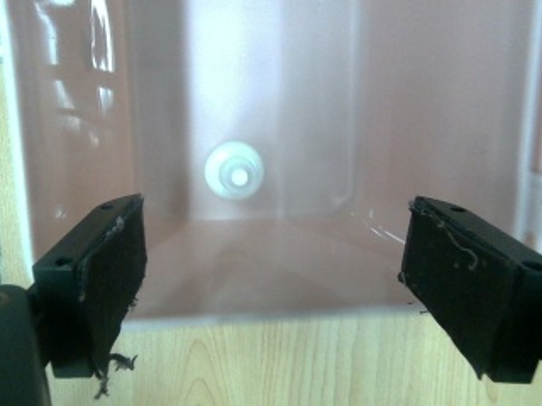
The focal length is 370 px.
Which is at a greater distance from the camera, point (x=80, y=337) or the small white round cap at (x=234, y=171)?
small white round cap at (x=234, y=171)
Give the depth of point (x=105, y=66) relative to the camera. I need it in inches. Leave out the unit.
8.0
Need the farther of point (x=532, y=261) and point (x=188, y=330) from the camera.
point (x=188, y=330)
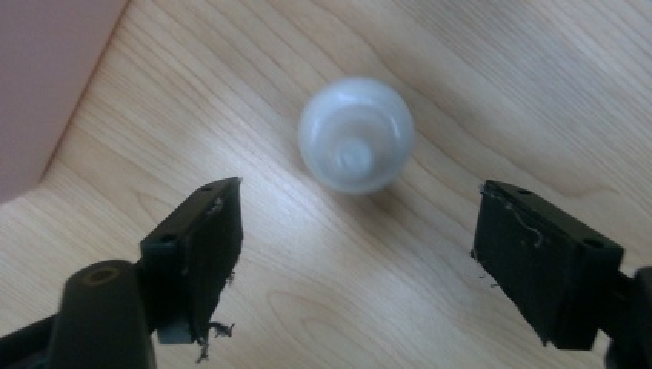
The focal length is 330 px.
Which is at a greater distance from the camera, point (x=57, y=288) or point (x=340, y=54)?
point (x=57, y=288)
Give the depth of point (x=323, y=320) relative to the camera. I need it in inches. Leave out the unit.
6.2
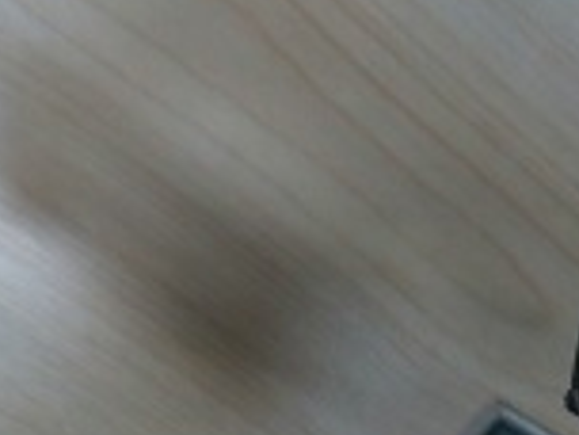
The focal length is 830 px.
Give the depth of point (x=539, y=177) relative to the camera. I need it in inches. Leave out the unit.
5.3
